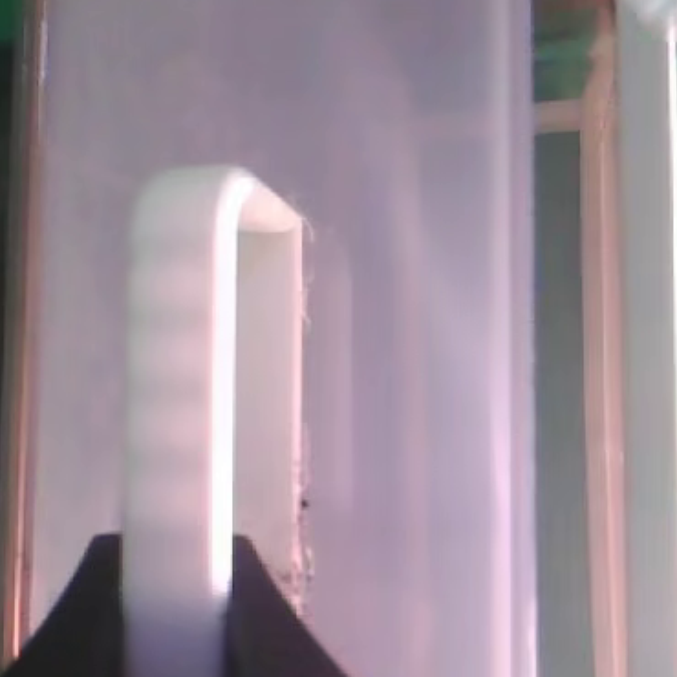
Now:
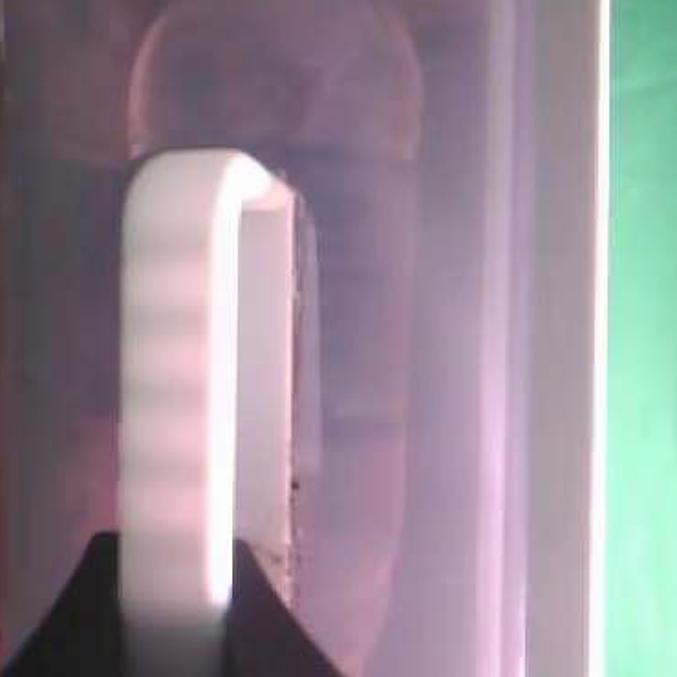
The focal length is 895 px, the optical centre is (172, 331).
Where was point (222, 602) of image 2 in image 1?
moved
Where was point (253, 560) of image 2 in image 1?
on the gripper
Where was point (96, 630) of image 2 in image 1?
on the gripper
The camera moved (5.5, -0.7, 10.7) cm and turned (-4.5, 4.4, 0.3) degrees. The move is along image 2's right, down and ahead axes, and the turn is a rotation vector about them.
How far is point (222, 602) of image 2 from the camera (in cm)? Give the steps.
Same point in image 1: it moved, so can't triangulate
Depth by eye: about 9.5 cm
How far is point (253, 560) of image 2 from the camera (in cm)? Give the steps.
Same point in image 1: it moves with the camera, so can't triangulate
Depth by eye: about 10.7 cm
